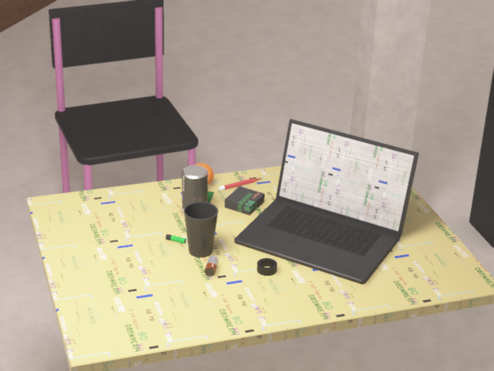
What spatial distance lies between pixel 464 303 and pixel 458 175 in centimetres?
217.7

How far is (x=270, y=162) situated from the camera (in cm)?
460.4

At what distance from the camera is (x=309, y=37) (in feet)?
19.249

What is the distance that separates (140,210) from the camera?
2.724 meters

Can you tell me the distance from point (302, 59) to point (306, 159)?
2.948 m

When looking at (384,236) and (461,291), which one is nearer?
(461,291)

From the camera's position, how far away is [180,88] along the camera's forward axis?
523.4 cm

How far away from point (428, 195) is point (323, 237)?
1878mm

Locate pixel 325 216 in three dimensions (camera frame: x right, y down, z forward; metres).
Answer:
(0.199, 0.080, 2.704)

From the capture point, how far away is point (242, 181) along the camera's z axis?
2.848 meters

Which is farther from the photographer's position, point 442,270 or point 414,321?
point 414,321

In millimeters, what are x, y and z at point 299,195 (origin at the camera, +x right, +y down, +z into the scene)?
(137, 27, 2744)

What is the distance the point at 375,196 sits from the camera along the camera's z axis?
265.0cm

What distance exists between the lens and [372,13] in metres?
3.639

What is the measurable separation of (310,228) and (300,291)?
256 mm

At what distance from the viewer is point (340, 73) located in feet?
17.915

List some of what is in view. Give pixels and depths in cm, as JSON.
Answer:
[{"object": "battery", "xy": [211, 266], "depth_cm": 247.1}, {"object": "box", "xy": [245, 200], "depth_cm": 273.2}]

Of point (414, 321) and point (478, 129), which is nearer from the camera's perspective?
point (414, 321)
